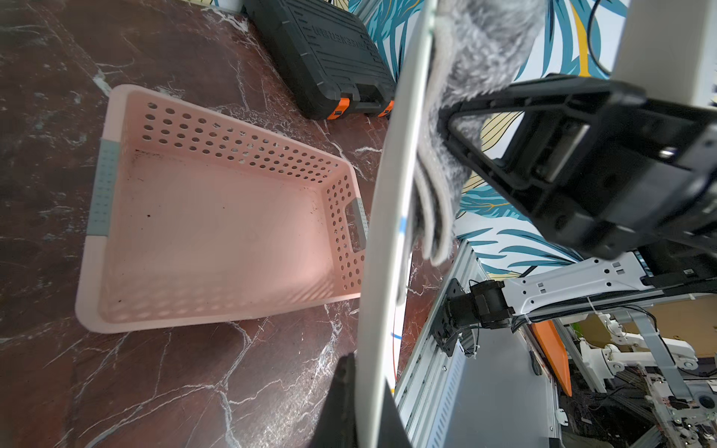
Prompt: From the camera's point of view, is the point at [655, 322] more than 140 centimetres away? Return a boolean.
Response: false

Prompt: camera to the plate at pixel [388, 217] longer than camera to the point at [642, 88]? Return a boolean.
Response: false

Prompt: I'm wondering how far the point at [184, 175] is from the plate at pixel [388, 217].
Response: 34.1 centimetres

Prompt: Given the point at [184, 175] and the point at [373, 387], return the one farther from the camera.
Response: the point at [184, 175]

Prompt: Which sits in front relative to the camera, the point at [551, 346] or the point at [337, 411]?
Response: the point at [337, 411]

